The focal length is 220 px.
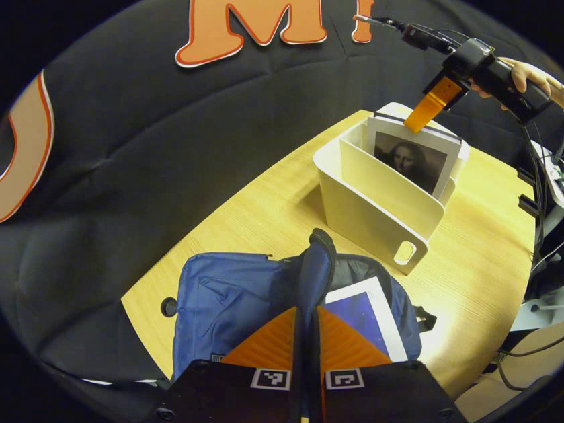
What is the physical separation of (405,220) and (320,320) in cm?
35.2

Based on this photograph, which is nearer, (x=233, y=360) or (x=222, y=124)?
(x=233, y=360)

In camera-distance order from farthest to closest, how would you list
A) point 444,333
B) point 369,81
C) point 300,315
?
1. point 369,81
2. point 444,333
3. point 300,315

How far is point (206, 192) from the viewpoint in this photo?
0.467 metres

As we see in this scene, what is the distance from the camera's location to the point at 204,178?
43.5 centimetres

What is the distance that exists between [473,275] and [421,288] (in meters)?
0.142

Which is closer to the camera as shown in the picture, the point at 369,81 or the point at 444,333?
the point at 444,333

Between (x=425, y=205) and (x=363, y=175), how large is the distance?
5.32 inches

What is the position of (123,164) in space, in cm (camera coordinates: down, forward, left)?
(-8.8, 26.5, 25.2)

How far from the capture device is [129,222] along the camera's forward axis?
340 millimetres

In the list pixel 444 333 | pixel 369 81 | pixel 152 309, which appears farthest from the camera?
pixel 369 81

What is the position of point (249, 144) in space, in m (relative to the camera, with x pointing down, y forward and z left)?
(-0.176, 0.472, 0.078)

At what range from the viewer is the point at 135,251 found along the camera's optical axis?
0.389 metres

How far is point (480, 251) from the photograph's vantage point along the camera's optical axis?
1.076 feet

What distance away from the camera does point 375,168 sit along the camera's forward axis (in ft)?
1.139

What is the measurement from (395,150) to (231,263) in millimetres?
354

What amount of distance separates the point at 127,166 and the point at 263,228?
0.332 m

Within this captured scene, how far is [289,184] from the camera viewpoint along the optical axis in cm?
56.3

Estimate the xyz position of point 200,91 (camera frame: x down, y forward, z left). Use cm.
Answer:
(-22.5, 28.3, 13.7)

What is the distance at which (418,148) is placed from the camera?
284 mm

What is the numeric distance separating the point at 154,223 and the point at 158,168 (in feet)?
0.460

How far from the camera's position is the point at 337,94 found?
0.573 metres

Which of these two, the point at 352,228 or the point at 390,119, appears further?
the point at 352,228
